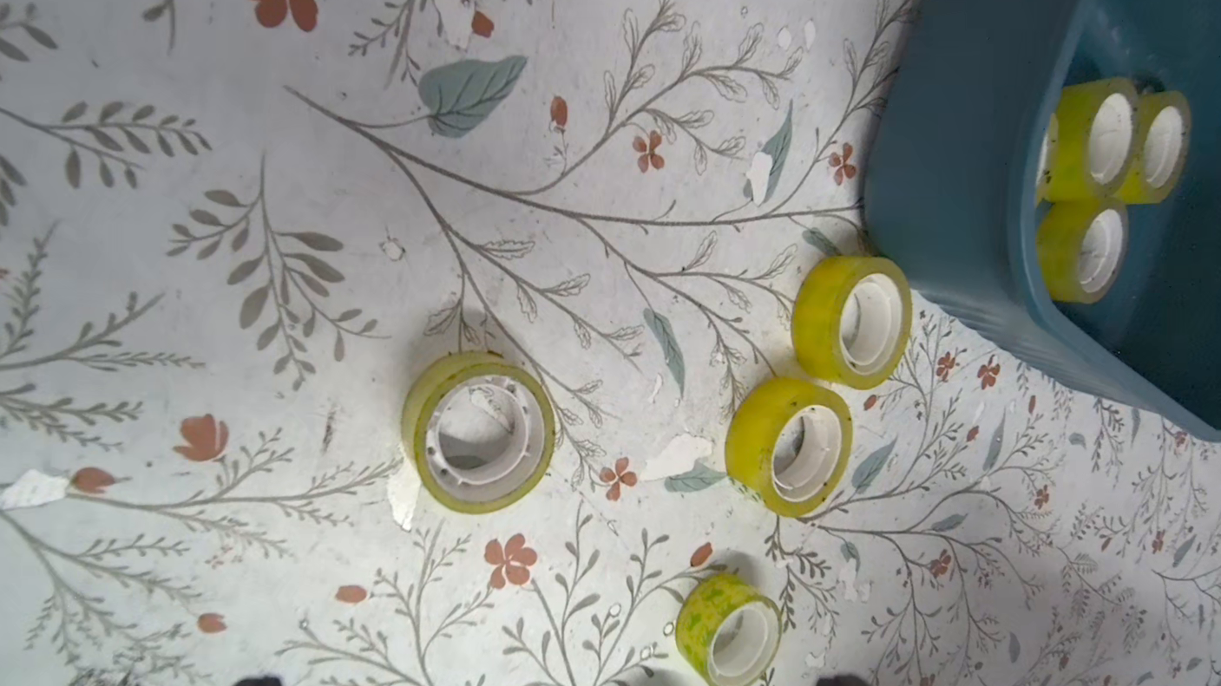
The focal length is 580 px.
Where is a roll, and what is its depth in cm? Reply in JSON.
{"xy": [480, 467], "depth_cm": 18.1}
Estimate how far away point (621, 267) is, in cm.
19.4
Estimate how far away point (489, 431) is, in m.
0.185
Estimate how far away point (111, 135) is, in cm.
13.1
